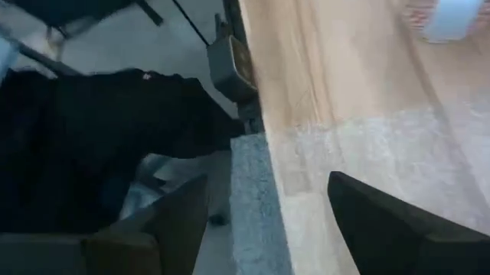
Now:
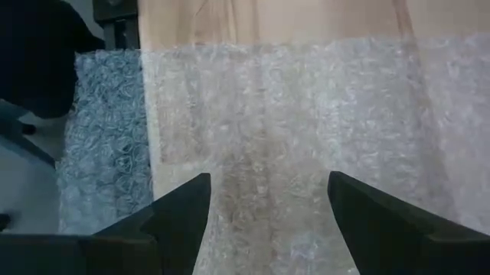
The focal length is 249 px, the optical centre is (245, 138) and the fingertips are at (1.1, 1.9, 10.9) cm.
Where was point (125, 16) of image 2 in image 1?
[254, 115]
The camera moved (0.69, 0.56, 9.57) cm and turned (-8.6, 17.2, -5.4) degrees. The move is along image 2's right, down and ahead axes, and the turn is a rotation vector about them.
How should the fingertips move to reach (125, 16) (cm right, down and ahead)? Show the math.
Same point in image 1: (254, 115)
Lens distortion: small
Corrected for the turn = (254, 115) rotated by (8.6, -17.2, 5.4) degrees = (181, 72)
Disparity in x = 181 - 125 = 56 px
Pixels from centre = 181 - 245 = -64 px
Depth = (focal length * move right - pixels from centre * move ahead) / disparity = (249 * 0.69 - (-64) * 9.57) / 56 = (171.81 - (-612.48)) / 56 = 784.29 / 56 = 14.0 cm
Right of the camera: about -6.8 cm
Down from the camera: about -7.0 cm
From the fingertips = (right, down, depth) - fingertips = (-6.8, -7.0, 14.0) - (1.1, 1.9, 10.9) = (-7.9, -8.9, 3.1) cm
Between the fingers? no
